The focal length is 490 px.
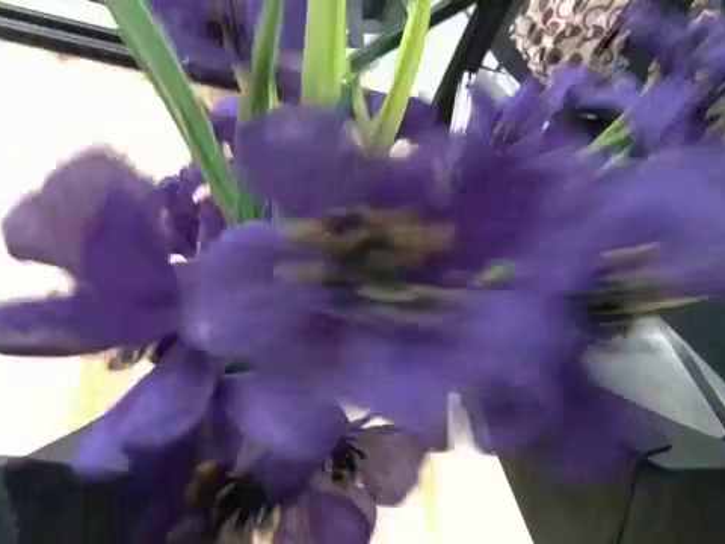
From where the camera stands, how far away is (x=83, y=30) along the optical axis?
68.2 centimetres

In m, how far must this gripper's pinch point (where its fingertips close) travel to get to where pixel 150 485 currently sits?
0.06

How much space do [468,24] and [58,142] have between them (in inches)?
21.88

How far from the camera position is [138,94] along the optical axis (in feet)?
2.08

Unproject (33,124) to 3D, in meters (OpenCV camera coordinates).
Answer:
(-0.377, -0.169, 0.530)

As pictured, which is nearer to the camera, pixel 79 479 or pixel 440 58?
pixel 79 479

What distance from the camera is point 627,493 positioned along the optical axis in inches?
2.55

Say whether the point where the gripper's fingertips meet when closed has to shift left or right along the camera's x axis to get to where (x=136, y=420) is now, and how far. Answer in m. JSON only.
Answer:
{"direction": "left", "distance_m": 0.032}

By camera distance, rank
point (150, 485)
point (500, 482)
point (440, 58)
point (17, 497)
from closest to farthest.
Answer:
point (17, 497) < point (150, 485) < point (500, 482) < point (440, 58)

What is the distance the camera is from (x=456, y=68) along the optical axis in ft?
2.43

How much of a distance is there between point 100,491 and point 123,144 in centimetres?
59.9

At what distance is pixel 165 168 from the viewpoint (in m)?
0.55

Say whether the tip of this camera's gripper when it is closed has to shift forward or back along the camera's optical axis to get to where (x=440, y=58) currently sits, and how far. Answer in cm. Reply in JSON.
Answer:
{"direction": "forward", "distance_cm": 63.2}

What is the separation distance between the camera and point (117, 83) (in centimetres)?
63.6

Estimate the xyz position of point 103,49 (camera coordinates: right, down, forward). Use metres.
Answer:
(-0.368, -0.317, 0.667)

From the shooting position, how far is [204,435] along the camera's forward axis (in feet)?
0.24

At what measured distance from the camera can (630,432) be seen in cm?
6.9

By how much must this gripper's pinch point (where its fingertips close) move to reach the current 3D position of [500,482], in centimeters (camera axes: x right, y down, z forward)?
(11.6, 16.0, 31.4)

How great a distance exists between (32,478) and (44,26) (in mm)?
841

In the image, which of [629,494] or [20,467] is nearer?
[20,467]

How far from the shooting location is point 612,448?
6.8 centimetres

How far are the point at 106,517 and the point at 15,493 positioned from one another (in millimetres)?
15

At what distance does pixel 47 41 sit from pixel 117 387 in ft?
1.84

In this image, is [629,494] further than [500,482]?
No

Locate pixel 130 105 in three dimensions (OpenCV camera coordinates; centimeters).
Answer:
(-30.1, -21.7, 61.2)

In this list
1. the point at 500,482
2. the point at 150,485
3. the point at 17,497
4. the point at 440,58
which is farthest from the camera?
the point at 440,58

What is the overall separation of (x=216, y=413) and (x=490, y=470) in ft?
1.32
